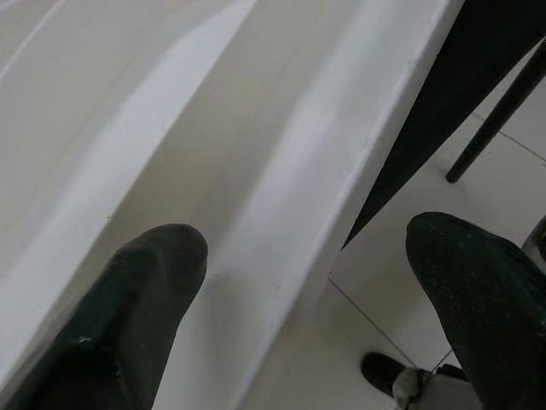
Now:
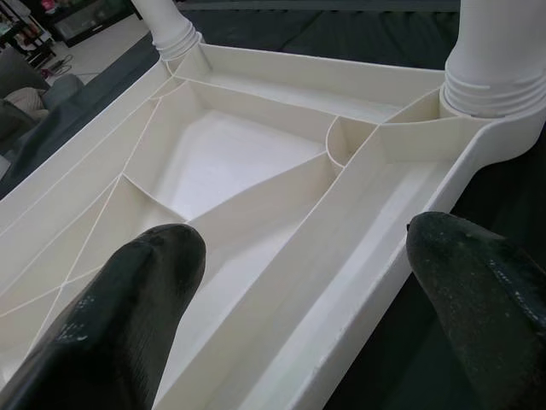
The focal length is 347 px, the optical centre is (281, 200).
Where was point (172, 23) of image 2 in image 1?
out of view
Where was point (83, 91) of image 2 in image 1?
out of view
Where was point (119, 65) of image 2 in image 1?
out of view
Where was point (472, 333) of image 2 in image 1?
on the gripper
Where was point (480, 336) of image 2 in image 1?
on the gripper
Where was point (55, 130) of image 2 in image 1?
out of view
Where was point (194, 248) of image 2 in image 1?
on the gripper
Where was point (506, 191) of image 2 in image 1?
out of view
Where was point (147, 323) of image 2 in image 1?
on the gripper
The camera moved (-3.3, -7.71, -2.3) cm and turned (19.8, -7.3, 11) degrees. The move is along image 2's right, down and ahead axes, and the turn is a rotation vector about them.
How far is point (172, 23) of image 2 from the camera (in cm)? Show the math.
In image 1: out of view, so can't triangulate
Depth by eye ≈ 34.3 cm
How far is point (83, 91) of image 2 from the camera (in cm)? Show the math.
In image 1: out of view, so can't triangulate
Depth by eye ≈ 52.9 cm
